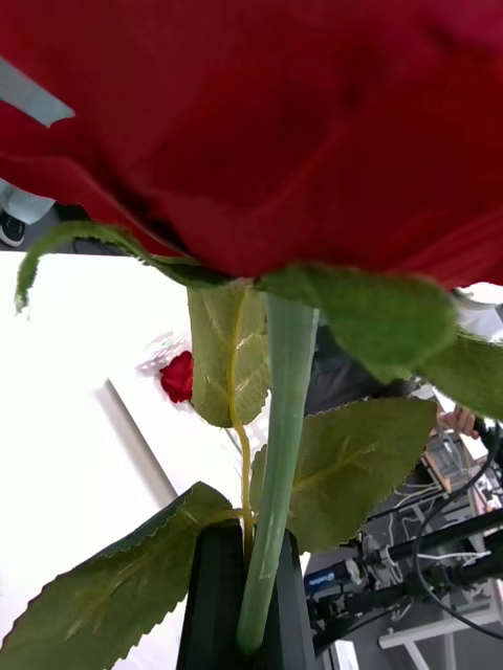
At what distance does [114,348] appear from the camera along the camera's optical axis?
68.2 centimetres

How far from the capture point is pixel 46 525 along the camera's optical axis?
0.440 meters

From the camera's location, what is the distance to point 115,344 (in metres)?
0.685

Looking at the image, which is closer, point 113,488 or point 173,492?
point 113,488

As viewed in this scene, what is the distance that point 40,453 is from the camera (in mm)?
478

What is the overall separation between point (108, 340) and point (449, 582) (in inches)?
28.60

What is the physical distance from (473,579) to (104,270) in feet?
2.828

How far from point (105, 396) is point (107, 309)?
0.581 ft

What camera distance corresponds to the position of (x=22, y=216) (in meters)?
1.725

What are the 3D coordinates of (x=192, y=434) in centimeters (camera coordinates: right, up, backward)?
(-9.9, -17.5, -71.6)

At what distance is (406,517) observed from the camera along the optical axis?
3.333m

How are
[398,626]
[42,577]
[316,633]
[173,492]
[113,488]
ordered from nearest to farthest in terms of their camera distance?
[42,577] < [113,488] < [173,492] < [316,633] < [398,626]

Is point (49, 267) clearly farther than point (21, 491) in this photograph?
Yes

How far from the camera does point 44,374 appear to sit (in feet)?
1.774

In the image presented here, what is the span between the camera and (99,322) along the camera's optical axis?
682mm

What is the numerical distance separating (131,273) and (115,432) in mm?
370

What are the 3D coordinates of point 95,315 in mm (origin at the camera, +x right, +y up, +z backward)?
(-256, 32, -685)

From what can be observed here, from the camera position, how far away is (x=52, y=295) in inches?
24.71

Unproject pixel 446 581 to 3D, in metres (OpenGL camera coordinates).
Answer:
(0.350, -0.438, -0.720)

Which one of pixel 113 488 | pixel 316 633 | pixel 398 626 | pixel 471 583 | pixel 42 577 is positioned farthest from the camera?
pixel 398 626

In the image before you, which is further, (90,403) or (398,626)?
(398,626)

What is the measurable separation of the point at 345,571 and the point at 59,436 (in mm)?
687

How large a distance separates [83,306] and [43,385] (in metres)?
0.180
